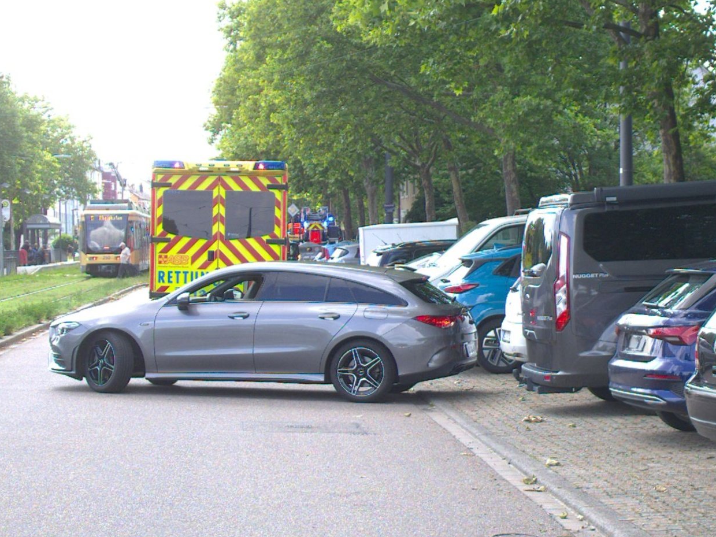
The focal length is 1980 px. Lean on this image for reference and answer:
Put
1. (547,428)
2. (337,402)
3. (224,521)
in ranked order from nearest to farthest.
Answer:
(224,521) → (547,428) → (337,402)

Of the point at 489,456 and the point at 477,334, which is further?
the point at 477,334

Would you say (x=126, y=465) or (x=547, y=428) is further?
(x=547, y=428)

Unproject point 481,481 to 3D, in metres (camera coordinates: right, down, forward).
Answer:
(0.83, 1.43, 13.34)

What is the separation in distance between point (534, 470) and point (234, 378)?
7.24 m

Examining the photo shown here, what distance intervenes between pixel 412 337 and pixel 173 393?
2.72 meters

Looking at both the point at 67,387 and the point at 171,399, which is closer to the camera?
the point at 171,399

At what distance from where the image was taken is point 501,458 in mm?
15021

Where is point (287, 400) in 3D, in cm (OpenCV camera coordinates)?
(-73, 136, 2054)

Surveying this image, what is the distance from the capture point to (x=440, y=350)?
797 inches

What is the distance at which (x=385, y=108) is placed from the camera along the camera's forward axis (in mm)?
65642

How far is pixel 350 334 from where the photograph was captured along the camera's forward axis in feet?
67.0

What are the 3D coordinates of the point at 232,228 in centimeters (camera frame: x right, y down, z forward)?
(-199, -63, 3121)

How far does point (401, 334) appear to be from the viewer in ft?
66.7

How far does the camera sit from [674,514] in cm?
1124

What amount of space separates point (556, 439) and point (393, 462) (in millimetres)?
2161

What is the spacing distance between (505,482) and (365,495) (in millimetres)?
1285

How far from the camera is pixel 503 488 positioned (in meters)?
13.1

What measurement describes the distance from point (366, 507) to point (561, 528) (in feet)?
4.25

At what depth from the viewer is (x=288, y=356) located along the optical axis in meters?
20.6

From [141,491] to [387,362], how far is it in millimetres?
8068

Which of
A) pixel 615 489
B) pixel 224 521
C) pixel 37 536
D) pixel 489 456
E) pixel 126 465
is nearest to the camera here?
pixel 37 536

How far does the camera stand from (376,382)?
20.3 meters
